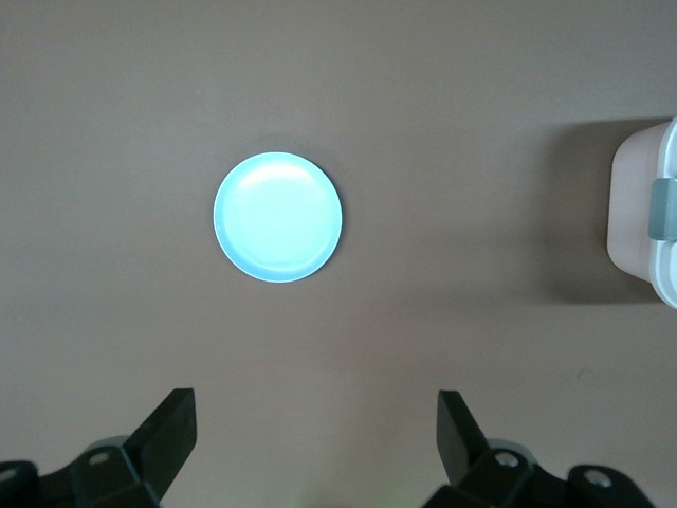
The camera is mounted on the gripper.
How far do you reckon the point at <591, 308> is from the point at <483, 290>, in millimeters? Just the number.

161

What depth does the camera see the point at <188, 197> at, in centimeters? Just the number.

60.5

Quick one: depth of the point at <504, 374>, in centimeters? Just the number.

62.4

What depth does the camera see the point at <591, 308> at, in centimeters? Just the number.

60.0

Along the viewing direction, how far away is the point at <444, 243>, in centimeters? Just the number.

59.6

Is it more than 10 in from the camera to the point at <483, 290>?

Yes.

